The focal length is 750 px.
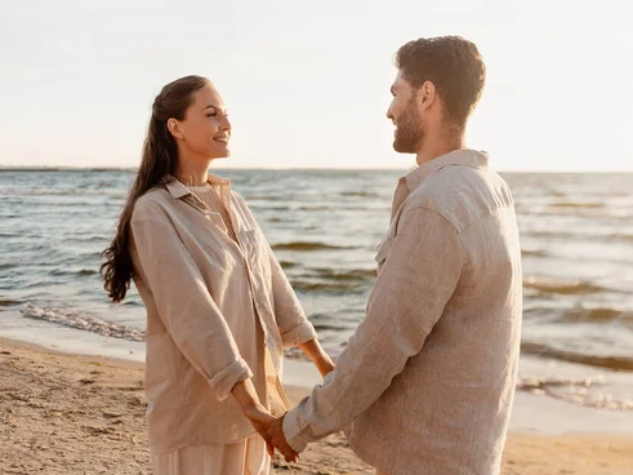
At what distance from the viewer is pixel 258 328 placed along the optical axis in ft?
9.07

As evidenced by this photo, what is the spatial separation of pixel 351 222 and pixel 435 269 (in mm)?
29839

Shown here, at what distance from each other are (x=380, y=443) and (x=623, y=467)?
4.56m

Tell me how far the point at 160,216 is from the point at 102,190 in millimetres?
61339

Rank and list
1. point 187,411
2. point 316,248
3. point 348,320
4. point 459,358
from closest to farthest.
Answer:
point 459,358 < point 187,411 < point 348,320 < point 316,248

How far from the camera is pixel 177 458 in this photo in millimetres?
2565

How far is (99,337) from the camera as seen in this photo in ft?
31.9

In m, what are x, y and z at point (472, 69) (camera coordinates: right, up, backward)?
(0.45, 0.48, -2.16)

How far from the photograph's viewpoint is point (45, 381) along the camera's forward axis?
22.3 ft

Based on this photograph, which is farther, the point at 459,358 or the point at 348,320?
the point at 348,320

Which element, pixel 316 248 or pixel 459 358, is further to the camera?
pixel 316 248

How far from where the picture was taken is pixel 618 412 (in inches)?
297

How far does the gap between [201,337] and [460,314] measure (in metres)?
0.88

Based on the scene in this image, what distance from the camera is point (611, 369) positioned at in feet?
31.1

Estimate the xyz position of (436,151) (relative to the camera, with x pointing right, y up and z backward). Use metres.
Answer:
(0.35, 0.25, -2.21)

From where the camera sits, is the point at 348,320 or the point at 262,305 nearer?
the point at 262,305

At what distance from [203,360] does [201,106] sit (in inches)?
37.2

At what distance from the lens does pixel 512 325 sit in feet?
6.99

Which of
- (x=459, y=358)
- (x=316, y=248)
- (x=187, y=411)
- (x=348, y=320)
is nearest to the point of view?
(x=459, y=358)

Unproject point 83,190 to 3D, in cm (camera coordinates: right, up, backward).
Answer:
(-1913, 386, -6124)

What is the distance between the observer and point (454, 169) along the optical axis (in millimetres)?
2085

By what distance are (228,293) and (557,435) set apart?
4906 millimetres

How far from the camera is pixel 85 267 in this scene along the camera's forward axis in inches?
648
